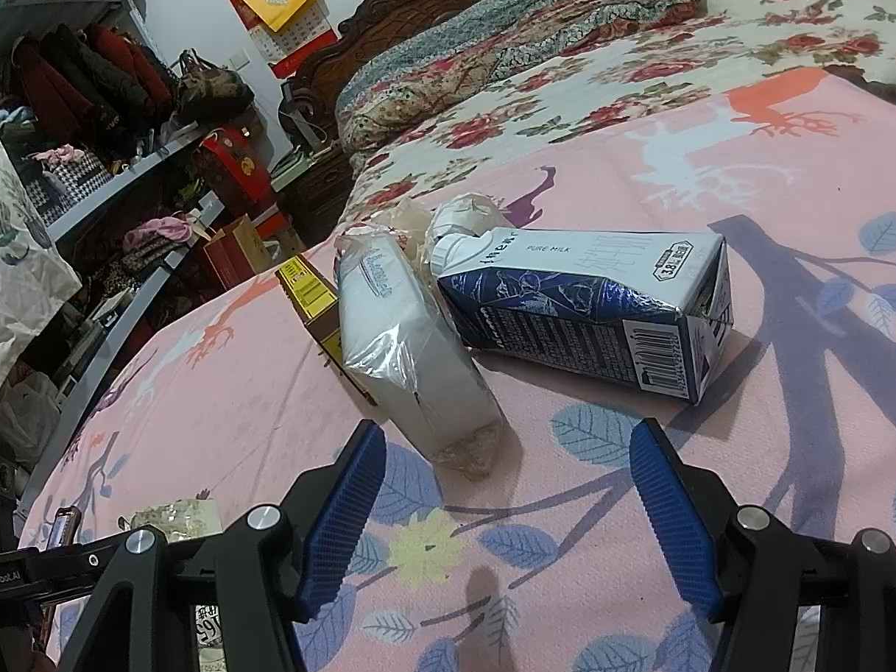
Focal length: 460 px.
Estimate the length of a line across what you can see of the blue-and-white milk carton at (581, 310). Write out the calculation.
Actual size: about 5.4 cm
Edge pixels: (580, 374), (584, 231)
Size in the image = sqrt((584 - 580)^2 + (374 - 231)^2) = 143 px
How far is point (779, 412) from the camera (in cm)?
13.4
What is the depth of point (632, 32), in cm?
113.5
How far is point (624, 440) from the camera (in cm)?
15.4
